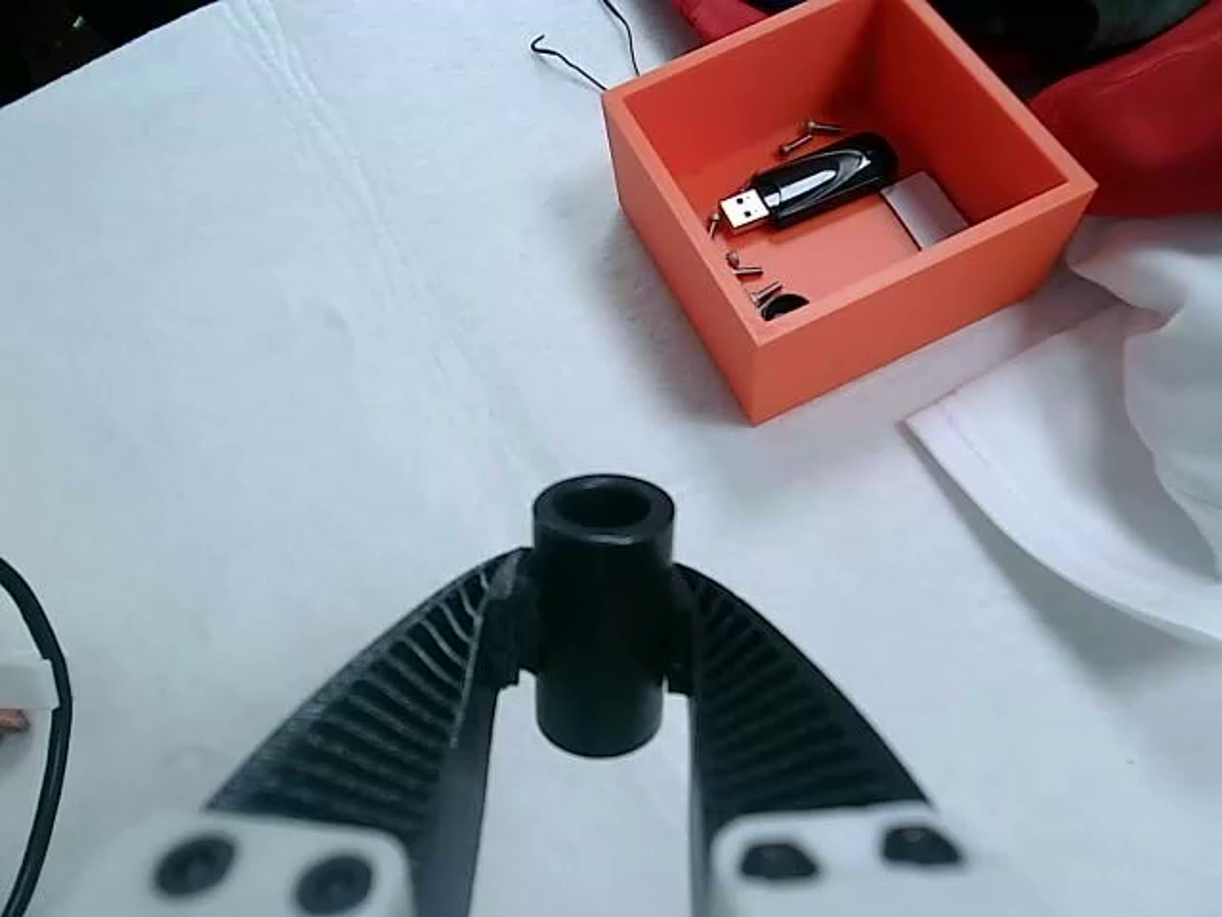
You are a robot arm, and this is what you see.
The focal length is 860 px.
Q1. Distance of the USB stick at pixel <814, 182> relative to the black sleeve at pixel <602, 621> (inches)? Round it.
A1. Just about 8in.

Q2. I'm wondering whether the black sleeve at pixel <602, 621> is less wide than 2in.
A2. yes

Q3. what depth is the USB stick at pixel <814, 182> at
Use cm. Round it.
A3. 28cm, roughly.

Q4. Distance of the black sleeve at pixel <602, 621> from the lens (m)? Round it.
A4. Close to 0.13m.

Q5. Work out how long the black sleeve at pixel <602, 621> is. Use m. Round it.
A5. Around 0.05m, longest side.

